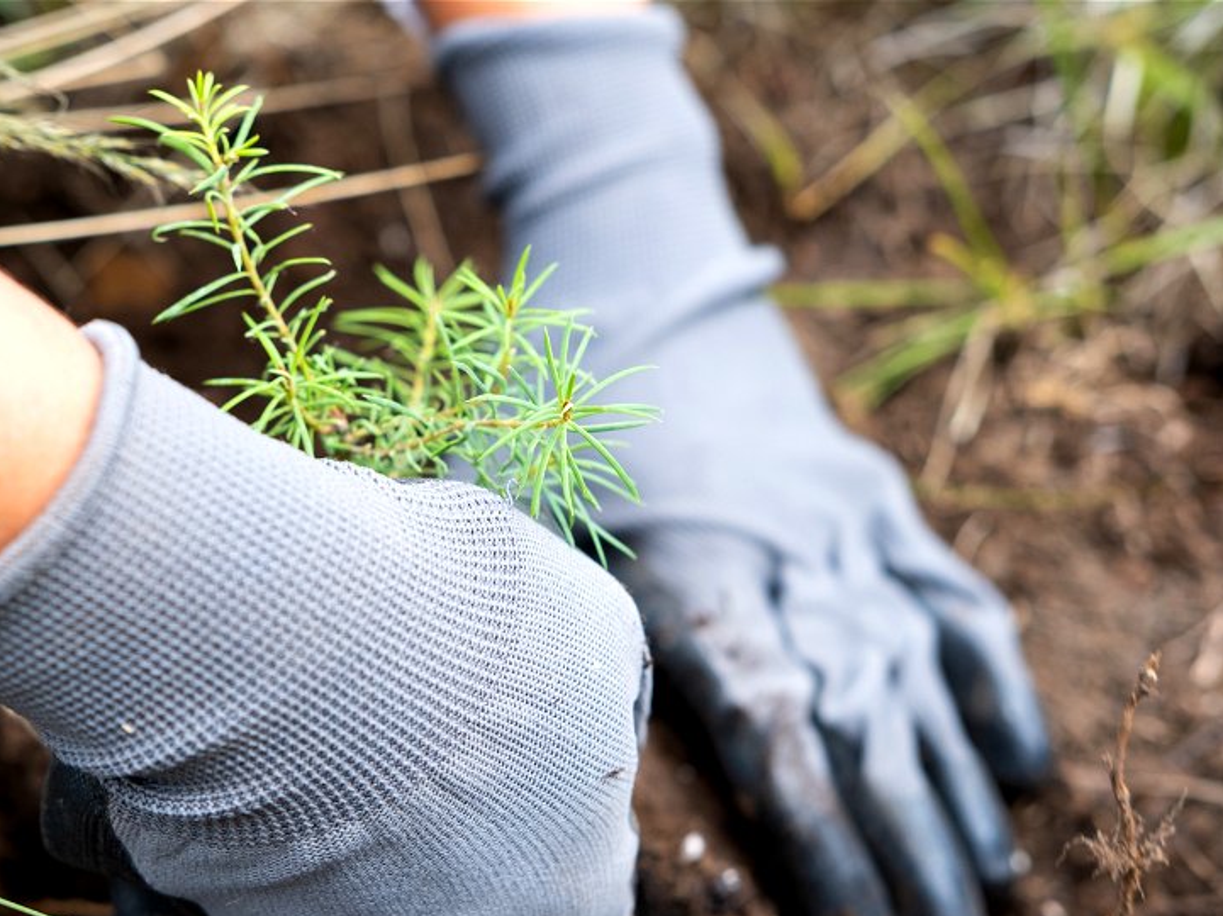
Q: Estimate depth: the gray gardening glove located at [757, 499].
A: 0.448 metres.
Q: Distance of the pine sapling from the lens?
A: 0.379 metres.
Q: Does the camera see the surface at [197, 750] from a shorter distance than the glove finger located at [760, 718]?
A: Yes.
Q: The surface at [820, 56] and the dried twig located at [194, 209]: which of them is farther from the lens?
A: The surface at [820, 56].
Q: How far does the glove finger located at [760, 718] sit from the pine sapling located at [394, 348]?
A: 0.112 metres.
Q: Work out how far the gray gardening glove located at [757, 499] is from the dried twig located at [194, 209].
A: 0.145 metres.
